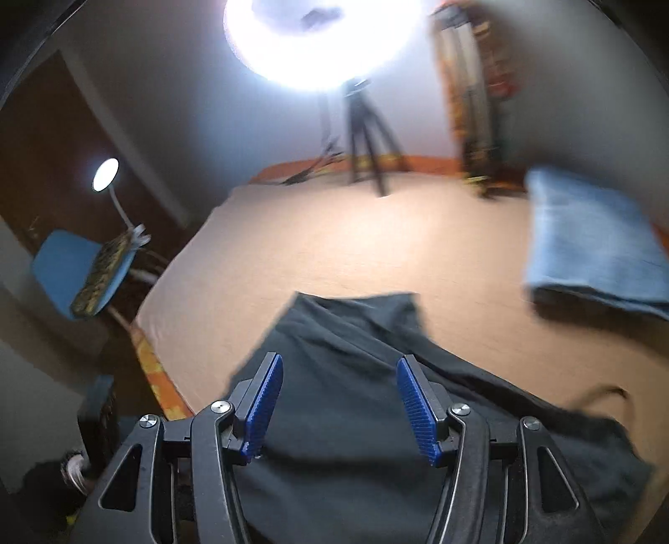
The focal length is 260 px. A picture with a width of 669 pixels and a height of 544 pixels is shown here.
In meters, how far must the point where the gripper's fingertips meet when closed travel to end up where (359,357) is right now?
0.11

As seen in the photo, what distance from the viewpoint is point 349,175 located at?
49.8 cm

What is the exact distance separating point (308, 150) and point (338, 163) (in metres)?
0.11

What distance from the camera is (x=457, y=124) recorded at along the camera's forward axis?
0.31 metres

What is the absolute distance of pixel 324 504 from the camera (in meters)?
0.16

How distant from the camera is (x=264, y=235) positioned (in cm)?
47.1

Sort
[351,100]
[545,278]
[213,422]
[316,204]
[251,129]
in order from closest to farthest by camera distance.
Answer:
[213,422], [545,278], [351,100], [316,204], [251,129]

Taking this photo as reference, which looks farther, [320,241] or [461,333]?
[320,241]

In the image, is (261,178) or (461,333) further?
(261,178)

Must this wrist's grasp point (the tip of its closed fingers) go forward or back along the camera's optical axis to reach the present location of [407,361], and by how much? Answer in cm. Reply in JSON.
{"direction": "back", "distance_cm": 2.4}

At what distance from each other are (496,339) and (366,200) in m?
0.31

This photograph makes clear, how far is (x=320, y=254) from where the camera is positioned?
38.2cm

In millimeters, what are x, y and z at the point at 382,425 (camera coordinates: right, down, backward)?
(40, 117, -193)

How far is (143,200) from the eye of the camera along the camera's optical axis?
125.7cm

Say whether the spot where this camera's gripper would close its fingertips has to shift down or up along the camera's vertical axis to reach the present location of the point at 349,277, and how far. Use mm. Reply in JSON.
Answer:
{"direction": "up", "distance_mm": 50}

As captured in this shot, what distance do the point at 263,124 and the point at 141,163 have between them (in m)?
1.28

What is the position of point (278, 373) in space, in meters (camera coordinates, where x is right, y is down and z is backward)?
(-0.025, 0.038, -0.108)

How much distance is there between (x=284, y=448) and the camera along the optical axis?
205mm

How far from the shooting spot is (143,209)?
4.172 ft

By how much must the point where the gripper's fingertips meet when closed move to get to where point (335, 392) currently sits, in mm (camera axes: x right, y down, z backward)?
(-2, 61, -97)

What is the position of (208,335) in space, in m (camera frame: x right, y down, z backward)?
(-0.204, 0.077, -0.369)

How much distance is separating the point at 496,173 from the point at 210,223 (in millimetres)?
668

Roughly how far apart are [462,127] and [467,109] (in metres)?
0.03

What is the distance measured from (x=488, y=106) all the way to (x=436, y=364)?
1.180ft

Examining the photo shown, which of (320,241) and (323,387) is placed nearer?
(323,387)

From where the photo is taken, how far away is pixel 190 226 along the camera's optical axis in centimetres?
157.6

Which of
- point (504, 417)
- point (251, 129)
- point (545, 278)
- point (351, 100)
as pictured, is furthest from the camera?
point (251, 129)
